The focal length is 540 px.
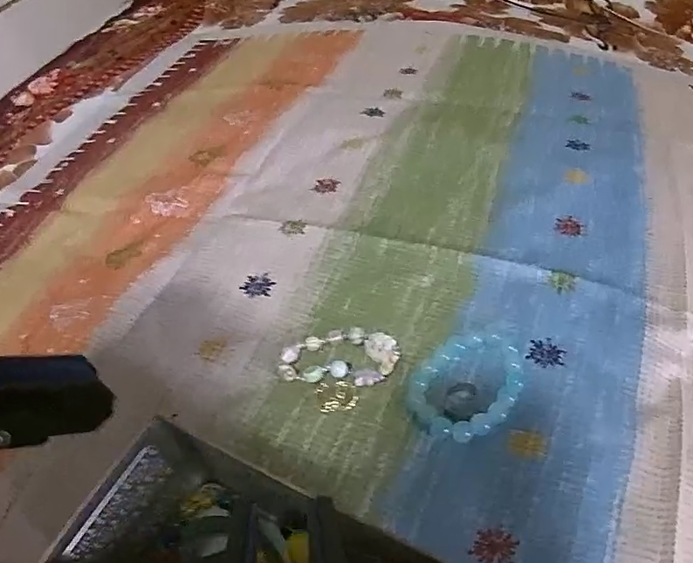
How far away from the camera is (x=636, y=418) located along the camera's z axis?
254 millimetres

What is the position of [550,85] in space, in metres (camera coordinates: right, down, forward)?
(0.218, -0.216, 0.520)

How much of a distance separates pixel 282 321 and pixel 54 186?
359mm

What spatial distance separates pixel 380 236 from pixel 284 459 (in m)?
0.174

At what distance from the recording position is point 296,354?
0.312 metres

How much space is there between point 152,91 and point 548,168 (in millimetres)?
503

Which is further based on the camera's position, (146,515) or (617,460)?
(617,460)

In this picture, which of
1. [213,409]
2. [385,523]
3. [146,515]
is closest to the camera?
[146,515]

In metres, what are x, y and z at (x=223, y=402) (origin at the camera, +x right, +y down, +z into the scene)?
(-0.070, 0.069, 0.295)

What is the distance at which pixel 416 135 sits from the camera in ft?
1.523

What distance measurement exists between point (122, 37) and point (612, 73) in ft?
2.554

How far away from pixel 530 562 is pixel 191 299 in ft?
0.875

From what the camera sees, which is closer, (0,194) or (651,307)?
(651,307)

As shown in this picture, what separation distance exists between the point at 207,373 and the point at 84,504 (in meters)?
0.133

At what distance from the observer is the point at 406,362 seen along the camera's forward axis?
0.989 ft

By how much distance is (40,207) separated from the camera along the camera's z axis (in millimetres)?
493

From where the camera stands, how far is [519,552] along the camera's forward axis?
0.700 ft

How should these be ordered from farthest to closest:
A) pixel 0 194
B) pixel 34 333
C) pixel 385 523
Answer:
pixel 0 194, pixel 34 333, pixel 385 523

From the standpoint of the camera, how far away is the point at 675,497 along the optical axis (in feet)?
0.716

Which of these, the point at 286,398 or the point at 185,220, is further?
the point at 185,220

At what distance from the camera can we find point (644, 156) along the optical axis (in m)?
0.418

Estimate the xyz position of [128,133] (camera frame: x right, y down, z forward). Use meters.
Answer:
(-0.243, -0.181, 0.571)

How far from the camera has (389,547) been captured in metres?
0.166
